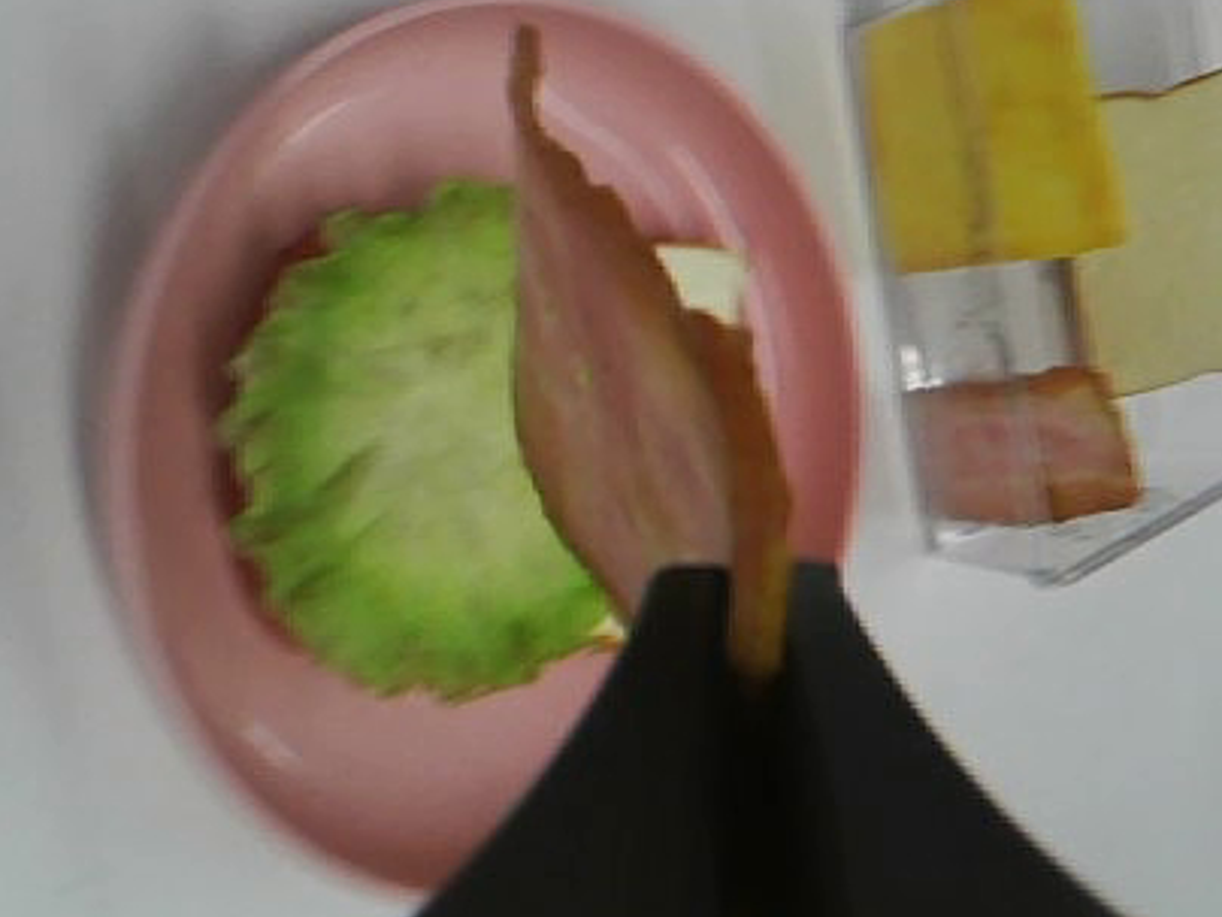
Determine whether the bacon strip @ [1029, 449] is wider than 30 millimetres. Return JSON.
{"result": true}
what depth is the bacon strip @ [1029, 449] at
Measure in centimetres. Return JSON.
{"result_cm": 44.0}
